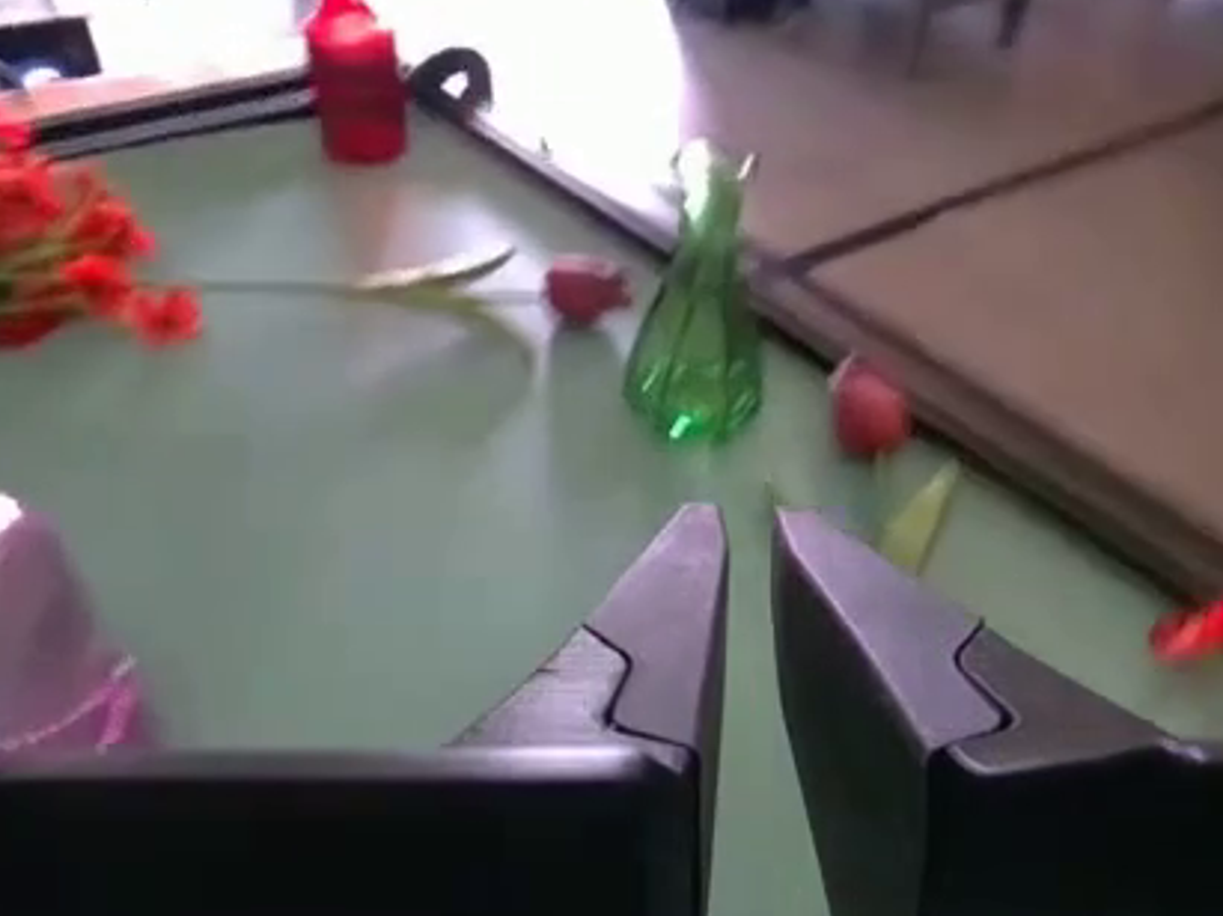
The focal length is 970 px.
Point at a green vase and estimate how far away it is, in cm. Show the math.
Pixel: (694, 367)
Opposite edges: (693, 144), (693, 438)
Size in the image = 438 - 144 = 294 px
True size ≈ 12.9 cm
Depth = focal length · true size / size in the image = 970 · 12.9 / 294 = 42.6 cm
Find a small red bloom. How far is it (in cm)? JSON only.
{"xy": [1209, 631], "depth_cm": 34.5}
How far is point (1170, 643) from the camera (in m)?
0.350
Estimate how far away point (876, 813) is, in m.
0.071
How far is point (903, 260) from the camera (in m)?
2.311
